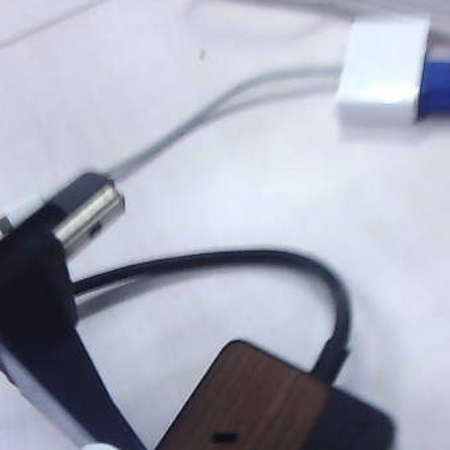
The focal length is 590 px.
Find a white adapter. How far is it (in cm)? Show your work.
Location: (381, 78)
Edge pixels: (344, 64), (421, 75)
Apparent span = √((421 - 344)² + (75 - 64)²) = 78 px
Physical span ≈ 4.0 cm
Depth = focal length × physical span / apparent span = 590 × 4.0 / 78 = 30.3 cm
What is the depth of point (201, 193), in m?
0.307
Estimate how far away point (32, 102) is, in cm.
36.3
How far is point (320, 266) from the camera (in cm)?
27.0
